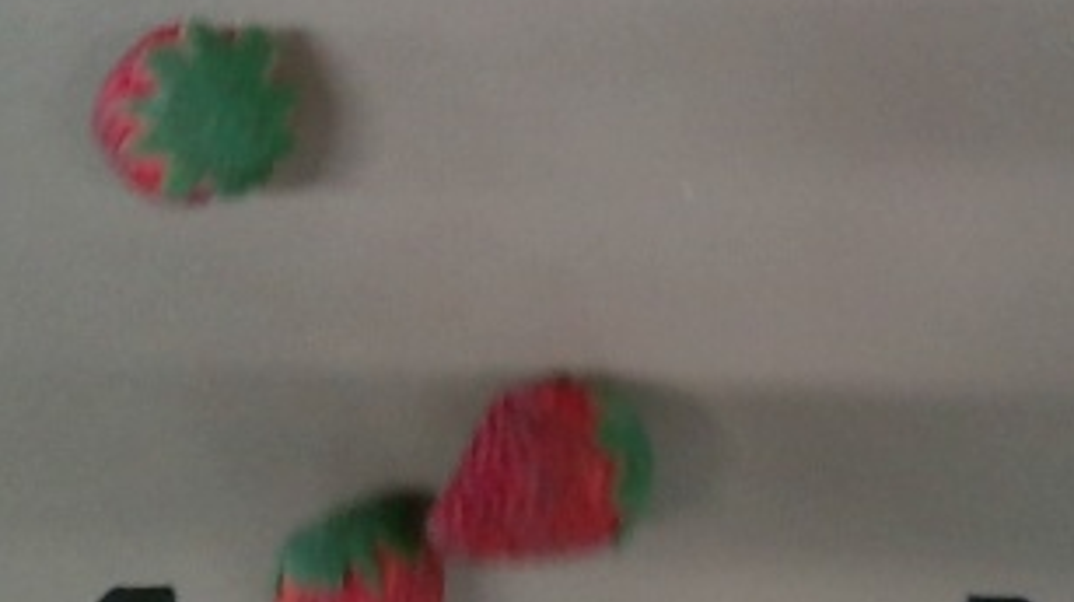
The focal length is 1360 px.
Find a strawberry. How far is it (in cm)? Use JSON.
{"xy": [550, 477], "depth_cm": 23.3}
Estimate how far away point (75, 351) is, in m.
0.255
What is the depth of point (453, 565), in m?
0.262
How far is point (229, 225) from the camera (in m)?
0.248
